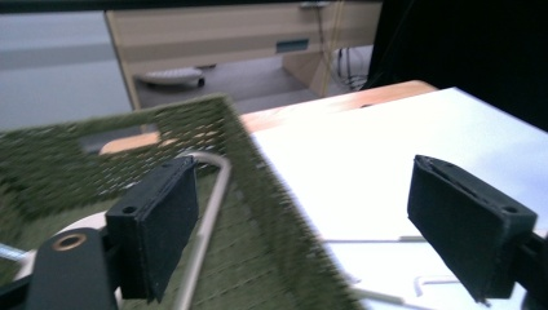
distance pixel x=358, y=165 and pixel x=234, y=190
Measure in cm.
20.2 cm
Checking: how far is pixel x=433, y=169 from my camera right now (cm)?
8.5 cm
Find which of pixel x=421, y=51 and pixel x=368, y=234 lies farther from the camera.
pixel x=421, y=51
Is pixel x=234, y=190 farther from the camera than pixel x=392, y=40? Answer yes or no.
no
Which is further off, pixel x=358, y=165 or pixel x=131, y=72?
pixel x=131, y=72
